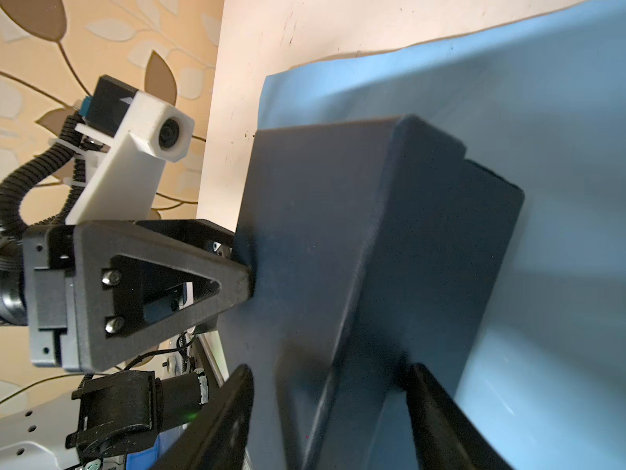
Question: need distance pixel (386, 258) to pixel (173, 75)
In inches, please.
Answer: ~26.1 inches

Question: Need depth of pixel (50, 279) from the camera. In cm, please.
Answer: Roughly 14.1 centimetres.

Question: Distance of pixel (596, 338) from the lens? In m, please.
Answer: The depth is 0.090 metres.

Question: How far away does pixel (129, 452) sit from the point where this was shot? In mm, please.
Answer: 348 millimetres.

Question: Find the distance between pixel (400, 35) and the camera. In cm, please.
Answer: 16.7 centimetres or so.

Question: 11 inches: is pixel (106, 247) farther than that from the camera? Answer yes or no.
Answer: No

